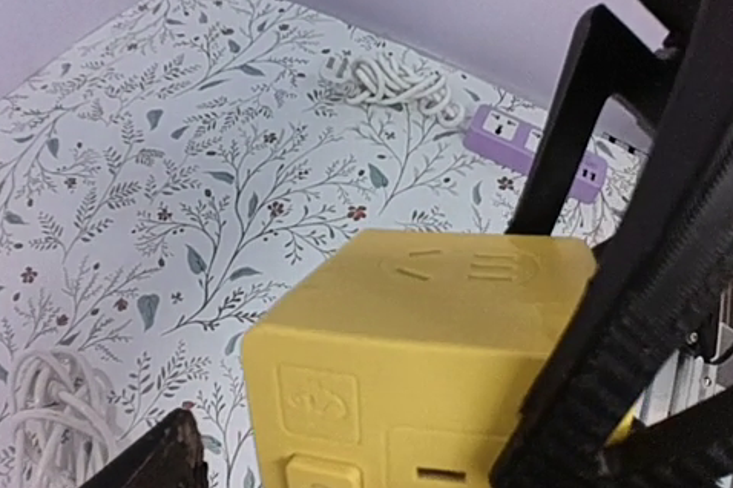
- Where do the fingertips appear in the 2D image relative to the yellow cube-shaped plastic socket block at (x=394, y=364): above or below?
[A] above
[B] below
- B
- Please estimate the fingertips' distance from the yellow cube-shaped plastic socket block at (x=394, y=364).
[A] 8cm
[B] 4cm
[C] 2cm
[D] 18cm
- B
